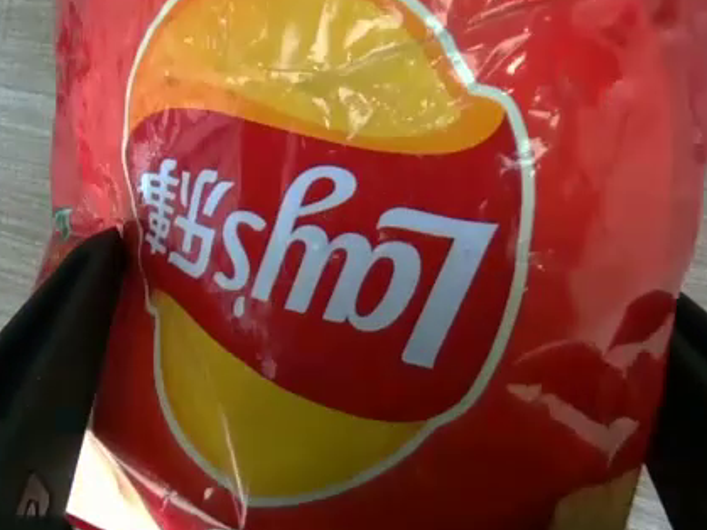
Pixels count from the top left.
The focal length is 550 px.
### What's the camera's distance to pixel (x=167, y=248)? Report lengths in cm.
8.6 cm

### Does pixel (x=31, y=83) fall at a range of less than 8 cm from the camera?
no

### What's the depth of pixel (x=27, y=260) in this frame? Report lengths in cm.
16.4 cm

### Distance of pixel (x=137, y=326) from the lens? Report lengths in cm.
9.2 cm

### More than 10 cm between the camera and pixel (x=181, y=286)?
no

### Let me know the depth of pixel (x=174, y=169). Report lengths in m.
0.085 m

